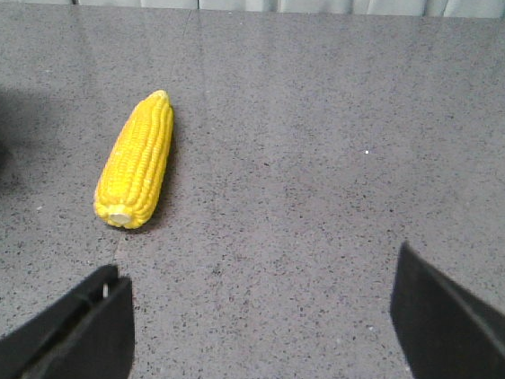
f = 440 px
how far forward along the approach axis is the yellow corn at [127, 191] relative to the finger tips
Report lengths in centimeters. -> Around 22.9 centimeters forward.
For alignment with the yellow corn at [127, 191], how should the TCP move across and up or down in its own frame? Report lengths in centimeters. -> It's 10.5 centimeters to the left and 6.9 centimeters down in the gripper's frame.
